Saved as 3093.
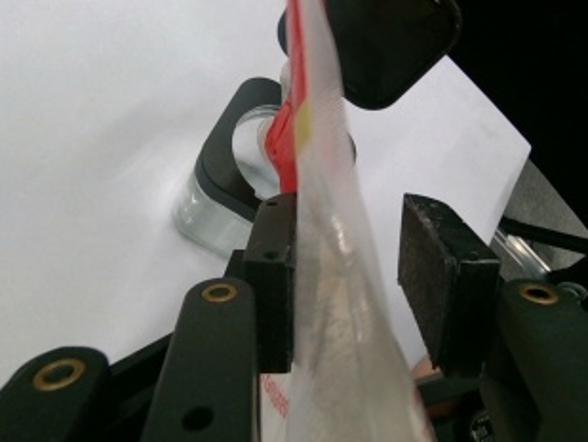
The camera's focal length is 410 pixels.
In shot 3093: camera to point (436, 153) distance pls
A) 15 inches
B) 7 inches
A) 15 inches
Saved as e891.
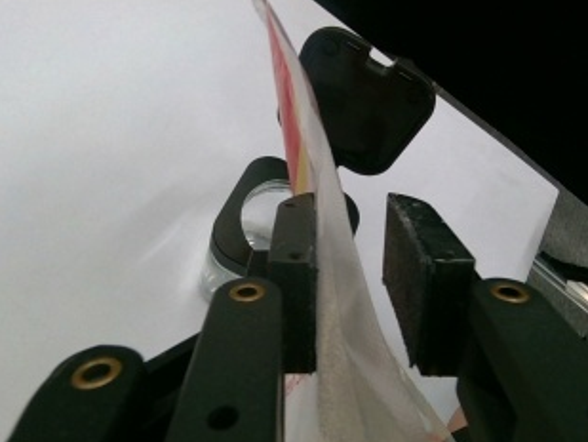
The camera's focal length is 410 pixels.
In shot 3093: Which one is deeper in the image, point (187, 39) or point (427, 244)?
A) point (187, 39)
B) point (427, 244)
A) point (187, 39)
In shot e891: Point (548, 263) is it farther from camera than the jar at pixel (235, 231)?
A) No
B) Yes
B) Yes
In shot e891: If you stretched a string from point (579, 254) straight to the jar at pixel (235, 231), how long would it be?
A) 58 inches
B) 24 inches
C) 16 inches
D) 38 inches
A) 58 inches
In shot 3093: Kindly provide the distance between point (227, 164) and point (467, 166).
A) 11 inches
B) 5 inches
A) 11 inches
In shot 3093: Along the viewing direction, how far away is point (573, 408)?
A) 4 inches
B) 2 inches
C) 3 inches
B) 2 inches
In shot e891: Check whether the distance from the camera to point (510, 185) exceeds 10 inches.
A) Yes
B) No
A) Yes
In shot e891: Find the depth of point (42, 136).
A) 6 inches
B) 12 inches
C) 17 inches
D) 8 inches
B) 12 inches
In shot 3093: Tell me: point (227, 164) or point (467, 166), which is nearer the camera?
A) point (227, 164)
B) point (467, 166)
A) point (227, 164)
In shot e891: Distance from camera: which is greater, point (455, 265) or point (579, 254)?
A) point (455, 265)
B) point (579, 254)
B) point (579, 254)
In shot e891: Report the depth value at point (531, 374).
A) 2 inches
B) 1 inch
A) 2 inches
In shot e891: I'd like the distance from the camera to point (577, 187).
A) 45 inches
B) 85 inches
A) 45 inches
